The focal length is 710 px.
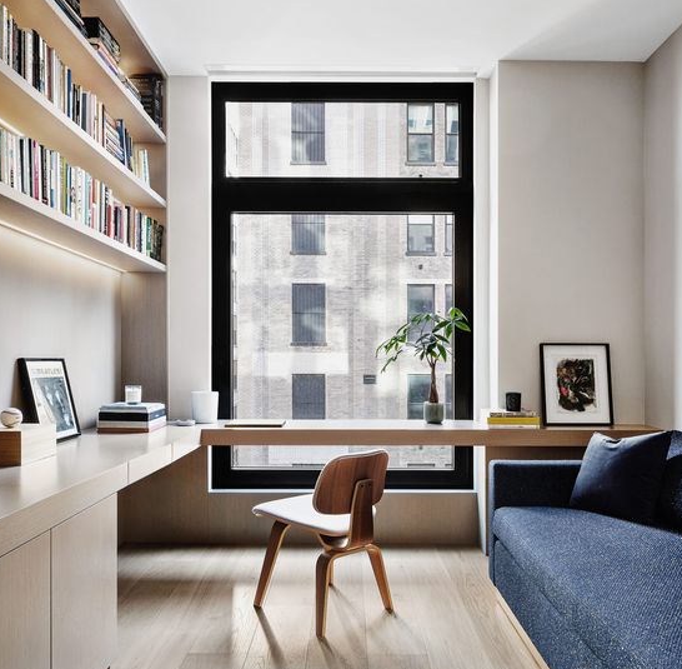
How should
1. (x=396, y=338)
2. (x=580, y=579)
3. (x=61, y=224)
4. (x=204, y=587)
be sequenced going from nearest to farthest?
(x=580, y=579) < (x=61, y=224) < (x=204, y=587) < (x=396, y=338)

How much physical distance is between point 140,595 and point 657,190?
10.7ft

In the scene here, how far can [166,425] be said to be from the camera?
3.72 meters

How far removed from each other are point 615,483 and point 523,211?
1669 millimetres

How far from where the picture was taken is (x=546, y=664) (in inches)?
91.6

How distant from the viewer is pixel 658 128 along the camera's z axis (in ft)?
12.1

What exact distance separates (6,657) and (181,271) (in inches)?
105

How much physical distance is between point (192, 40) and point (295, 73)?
2.20 ft

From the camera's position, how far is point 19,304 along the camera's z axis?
9.16ft

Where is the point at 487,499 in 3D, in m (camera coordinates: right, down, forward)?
(0.70, 0.78, 3.35)

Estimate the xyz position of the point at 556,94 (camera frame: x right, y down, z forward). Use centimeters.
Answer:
(120, -133, 389)

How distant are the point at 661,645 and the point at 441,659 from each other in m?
1.14

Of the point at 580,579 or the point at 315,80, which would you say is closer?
the point at 580,579

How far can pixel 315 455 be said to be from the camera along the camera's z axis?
4178 mm

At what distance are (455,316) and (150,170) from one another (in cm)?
194

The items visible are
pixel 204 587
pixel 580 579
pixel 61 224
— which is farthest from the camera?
pixel 204 587

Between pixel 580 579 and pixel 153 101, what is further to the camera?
pixel 153 101

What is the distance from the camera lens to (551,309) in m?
3.88

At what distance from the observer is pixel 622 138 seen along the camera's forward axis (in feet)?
12.8

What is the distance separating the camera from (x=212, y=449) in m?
4.13

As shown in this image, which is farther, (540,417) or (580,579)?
(540,417)

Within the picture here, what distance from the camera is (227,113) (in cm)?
421

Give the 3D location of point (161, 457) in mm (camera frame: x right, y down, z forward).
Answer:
(-733, 501, 2904)
